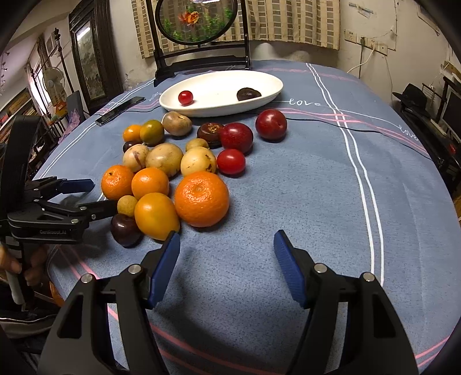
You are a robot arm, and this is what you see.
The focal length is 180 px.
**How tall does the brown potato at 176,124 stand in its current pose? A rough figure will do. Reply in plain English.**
I'd say 32 mm.

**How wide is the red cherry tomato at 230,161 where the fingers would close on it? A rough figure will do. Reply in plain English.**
Something like 29 mm.

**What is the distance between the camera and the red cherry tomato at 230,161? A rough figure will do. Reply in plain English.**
Roughly 175 mm.

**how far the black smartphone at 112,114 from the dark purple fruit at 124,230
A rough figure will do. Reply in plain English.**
Roughly 422 mm.

